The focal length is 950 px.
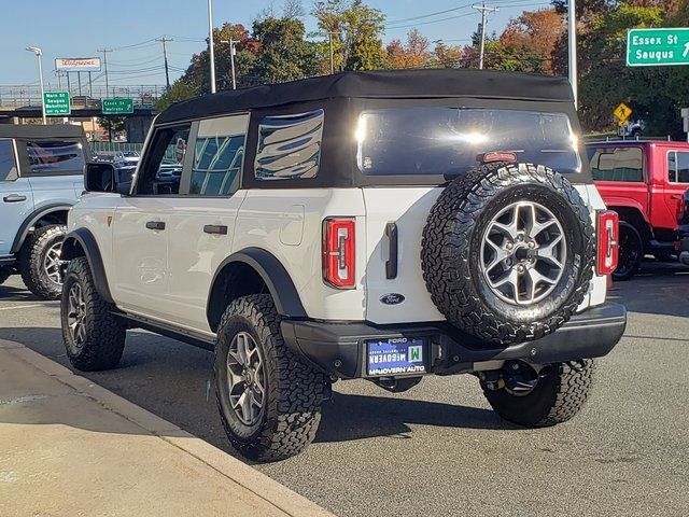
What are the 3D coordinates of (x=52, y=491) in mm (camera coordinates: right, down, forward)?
(-1415, 1128, 4586)

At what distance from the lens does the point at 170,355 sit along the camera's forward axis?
8516 millimetres

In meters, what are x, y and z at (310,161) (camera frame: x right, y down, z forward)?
(-0.18, -0.52, 5.07)

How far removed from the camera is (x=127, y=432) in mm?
5527

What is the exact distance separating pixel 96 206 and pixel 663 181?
27.9ft

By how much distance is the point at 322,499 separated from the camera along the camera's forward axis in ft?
15.6

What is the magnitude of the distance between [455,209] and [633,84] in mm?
41674

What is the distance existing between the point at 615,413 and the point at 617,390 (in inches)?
26.0

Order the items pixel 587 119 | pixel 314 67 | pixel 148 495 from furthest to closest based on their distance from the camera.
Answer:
pixel 314 67, pixel 587 119, pixel 148 495

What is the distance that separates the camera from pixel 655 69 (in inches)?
1625

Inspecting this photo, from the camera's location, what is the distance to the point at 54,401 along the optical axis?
6277 millimetres

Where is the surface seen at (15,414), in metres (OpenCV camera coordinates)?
(-2.08, 0.98, 5.98)

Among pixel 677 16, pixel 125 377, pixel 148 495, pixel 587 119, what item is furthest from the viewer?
pixel 587 119

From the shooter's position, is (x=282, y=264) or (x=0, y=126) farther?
(x=0, y=126)

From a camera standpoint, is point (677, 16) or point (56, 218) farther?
point (677, 16)

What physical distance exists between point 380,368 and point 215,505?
1045 millimetres

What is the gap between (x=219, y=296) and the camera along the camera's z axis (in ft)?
19.0

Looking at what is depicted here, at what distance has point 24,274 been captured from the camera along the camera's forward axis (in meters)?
11.8

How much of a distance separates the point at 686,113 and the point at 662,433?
63.4 ft

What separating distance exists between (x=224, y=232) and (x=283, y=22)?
75.5 m

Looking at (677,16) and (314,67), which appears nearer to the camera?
(677,16)

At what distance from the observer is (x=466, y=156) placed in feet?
16.9

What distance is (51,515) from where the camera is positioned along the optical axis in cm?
430
